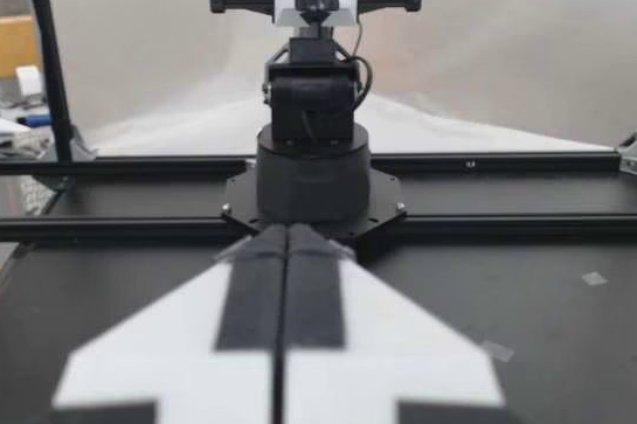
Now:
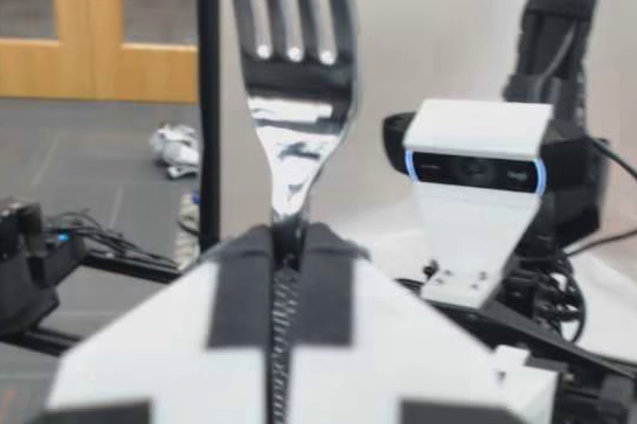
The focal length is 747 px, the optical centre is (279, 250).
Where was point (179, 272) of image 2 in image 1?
[38, 161]
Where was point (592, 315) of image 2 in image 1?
[387, 134]
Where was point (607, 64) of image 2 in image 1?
out of view
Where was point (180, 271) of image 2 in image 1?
[39, 160]
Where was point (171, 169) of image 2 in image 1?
out of view
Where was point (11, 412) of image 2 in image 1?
out of view
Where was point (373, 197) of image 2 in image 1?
[195, 71]
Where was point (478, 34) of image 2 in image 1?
out of view
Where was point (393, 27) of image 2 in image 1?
out of view
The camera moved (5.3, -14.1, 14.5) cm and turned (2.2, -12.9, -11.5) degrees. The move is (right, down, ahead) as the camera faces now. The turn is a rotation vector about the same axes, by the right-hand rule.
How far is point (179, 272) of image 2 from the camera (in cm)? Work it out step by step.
In image 1: (38, 161)
Lens distortion: small
With the camera's turn undone = (38, 161) rotated by (-2.2, 12.9, 11.5) degrees = (232, 165)
Shift in y = 165 − 272 = -107 px
Pixels from centre = 165 − 250 = -85 px
Depth = (focal length × move down − pixels from centre × move ahead) ÷ shift = (747 × (-14.1) − (-85) × 14.5) ÷ (-107) = (-10532.7 − (-1232.5)) ÷ (-107) = -9300.2 ÷ (-107) = 86.9 cm
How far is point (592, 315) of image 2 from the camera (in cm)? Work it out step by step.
In image 1: (387, 134)
Lens distortion: small
With the camera's turn undone = (387, 134) rotated by (-2.2, 12.9, 11.5) degrees = (585, 199)
Shift in y = 199 − 315 = -116 px
Pixels from centre = 199 − 250 = -51 px
Depth = (focal length × move down − pixels from centre × move ahead) ÷ shift = (747 × (-14.1) − (-51) × 14.5) ÷ (-116) = (-10532.7 − (-739.5)) ÷ (-116) = -9793.2 ÷ (-116) = 84.4 cm
